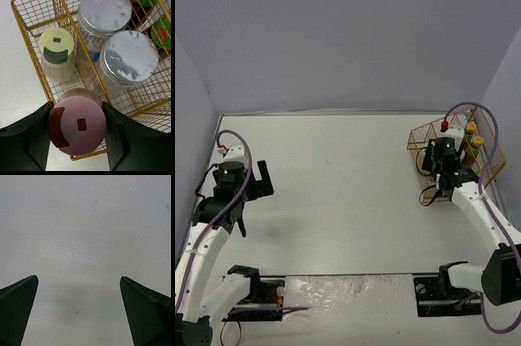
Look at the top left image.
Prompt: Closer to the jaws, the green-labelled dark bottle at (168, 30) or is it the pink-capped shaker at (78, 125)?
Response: the pink-capped shaker

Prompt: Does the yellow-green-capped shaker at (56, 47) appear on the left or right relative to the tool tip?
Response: left

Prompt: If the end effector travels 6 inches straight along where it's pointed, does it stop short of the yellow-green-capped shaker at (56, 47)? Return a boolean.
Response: false

